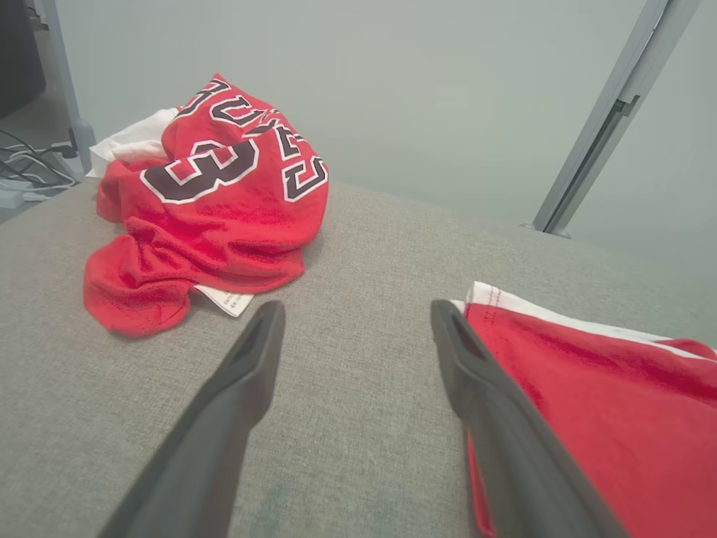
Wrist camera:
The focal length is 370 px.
Let me check the distance from the spot at pixel <17, 167> to the spot at pixel <688, 141>. (in inches) Answer in JSON.
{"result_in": 63.3}
how far is it the spot at pixel <648, 383> to the spot at pixel <528, 143>
(in inches) Answer in JSON.
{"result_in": 21.5}
Say the depth of the spot at pixel <528, 143>. (in inches) Answer in JSON.
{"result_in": 26.0}
Which sits in front relative to the camera, the spot at pixel <63, 301> or the spot at pixel <17, 167>? Answer in JSON.
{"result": "spot at pixel <63, 301>"}
Please compute the straight-line distance between the spot at pixel <620, 139> and the spot at pixel <63, 301>. (in inches) Answer in JSON.
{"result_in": 31.6}
From this vantage point, how far off is the spot at pixel <688, 141> (inches)? Answer in JSON.
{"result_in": 24.1}
At what distance from the camera does the spot at pixel <620, 139> appear (inches)? Answer in JSON.
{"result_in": 25.0}
